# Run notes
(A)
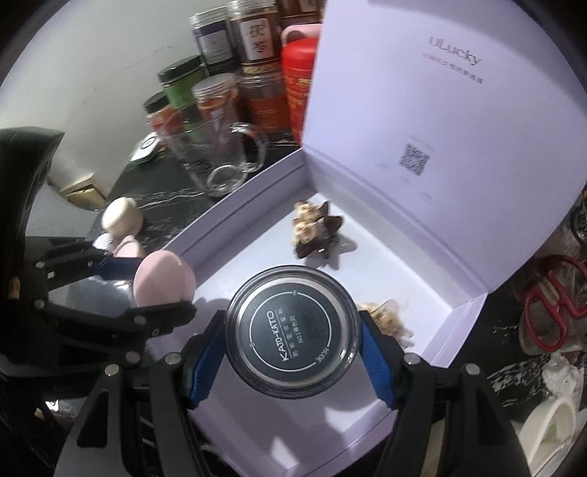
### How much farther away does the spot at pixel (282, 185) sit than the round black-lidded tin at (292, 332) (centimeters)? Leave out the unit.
12.4

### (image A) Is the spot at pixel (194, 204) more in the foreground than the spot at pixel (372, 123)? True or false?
false

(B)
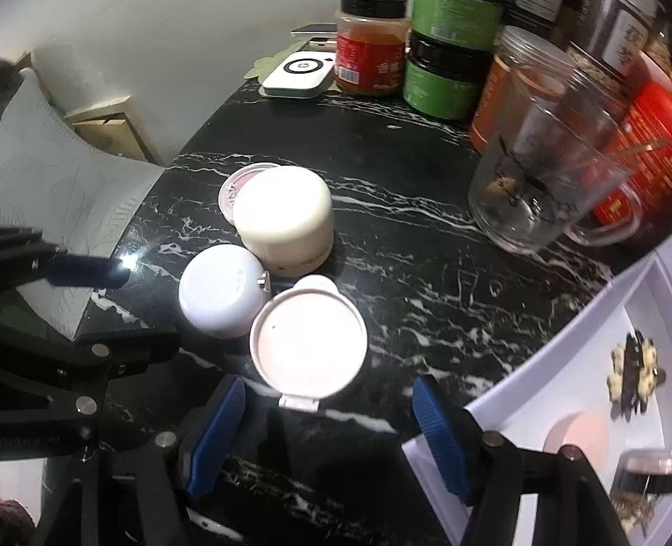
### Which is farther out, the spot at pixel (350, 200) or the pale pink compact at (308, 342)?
spot at pixel (350, 200)

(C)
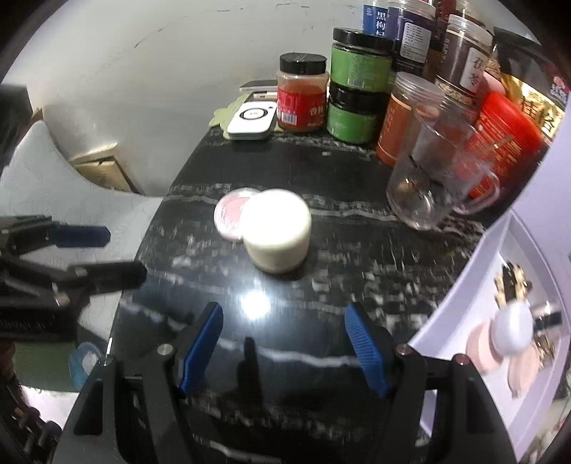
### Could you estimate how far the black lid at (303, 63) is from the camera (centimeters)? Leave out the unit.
17.3

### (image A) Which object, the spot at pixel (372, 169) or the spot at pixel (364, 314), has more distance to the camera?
spot at pixel (372, 169)

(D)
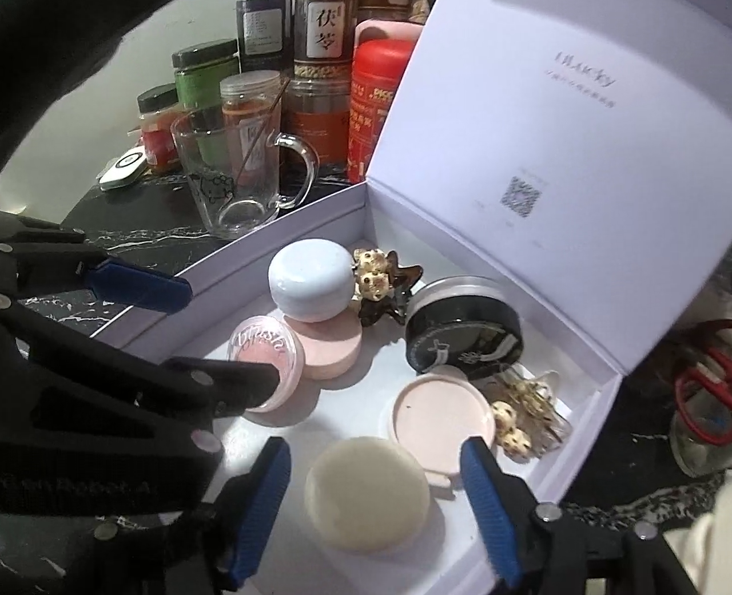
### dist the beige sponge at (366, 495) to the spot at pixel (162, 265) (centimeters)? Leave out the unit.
24.4

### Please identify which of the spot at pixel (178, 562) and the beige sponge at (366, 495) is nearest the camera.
spot at pixel (178, 562)

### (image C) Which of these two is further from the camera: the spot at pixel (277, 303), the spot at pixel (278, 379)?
spot at pixel (277, 303)

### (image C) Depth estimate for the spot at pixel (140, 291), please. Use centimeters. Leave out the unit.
16.1

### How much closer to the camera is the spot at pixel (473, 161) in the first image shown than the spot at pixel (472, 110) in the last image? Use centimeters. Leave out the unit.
8.8

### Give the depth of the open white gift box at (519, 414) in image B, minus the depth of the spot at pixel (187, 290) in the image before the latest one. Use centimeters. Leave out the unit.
-3.5

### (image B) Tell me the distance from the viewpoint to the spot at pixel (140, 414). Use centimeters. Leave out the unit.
13.2

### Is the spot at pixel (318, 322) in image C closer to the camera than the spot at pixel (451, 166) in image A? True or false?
false

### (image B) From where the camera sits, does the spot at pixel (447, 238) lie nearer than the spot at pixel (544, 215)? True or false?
false

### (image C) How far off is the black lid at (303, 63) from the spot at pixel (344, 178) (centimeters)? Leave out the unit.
13.8

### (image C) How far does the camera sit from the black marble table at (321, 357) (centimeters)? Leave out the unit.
13.6

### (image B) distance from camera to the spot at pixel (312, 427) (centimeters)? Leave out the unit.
13.2

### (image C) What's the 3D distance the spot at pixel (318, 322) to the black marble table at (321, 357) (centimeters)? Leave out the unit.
2.7

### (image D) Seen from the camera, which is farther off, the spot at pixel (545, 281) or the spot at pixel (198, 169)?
spot at pixel (198, 169)

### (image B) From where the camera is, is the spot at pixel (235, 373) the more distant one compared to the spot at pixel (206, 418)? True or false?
true

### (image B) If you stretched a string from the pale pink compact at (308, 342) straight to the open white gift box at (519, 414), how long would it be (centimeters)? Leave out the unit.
12.6

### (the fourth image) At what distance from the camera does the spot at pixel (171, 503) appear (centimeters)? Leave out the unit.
6.2

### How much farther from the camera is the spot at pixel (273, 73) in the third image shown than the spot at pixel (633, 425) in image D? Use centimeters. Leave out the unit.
12.0

